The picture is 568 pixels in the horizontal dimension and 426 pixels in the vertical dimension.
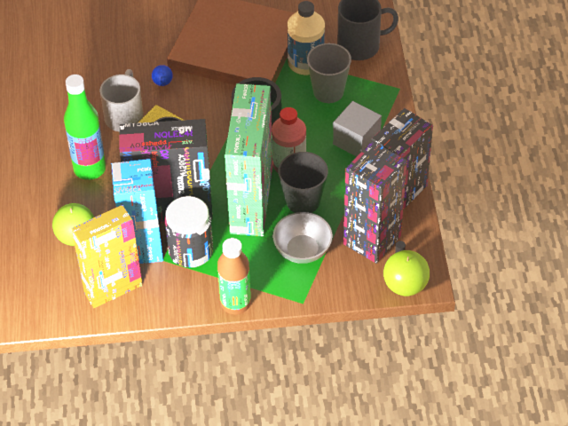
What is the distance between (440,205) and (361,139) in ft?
3.13

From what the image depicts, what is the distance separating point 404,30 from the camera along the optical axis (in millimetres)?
4031

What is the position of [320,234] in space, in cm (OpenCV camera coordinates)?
(6.4, 3.8, 267.7)

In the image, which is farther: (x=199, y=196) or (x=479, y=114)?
(x=479, y=114)

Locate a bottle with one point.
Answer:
[233,278]

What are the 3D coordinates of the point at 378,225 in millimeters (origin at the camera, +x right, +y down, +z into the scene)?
(159, 22, 2568)

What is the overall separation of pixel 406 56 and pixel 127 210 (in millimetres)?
1599

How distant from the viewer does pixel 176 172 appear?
2.60 metres

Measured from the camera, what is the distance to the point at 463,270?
11.665ft

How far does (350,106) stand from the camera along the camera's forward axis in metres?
2.79

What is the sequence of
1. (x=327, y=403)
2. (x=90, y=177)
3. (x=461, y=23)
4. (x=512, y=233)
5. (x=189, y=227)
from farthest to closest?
1. (x=461, y=23)
2. (x=512, y=233)
3. (x=327, y=403)
4. (x=90, y=177)
5. (x=189, y=227)

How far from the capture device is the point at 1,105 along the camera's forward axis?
2891 mm

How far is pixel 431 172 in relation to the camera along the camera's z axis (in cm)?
373.5

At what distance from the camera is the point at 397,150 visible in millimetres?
2592

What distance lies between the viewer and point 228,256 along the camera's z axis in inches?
97.67

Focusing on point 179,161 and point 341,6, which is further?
point 341,6

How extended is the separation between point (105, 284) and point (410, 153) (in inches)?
22.18

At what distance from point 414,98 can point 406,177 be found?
125.5 cm
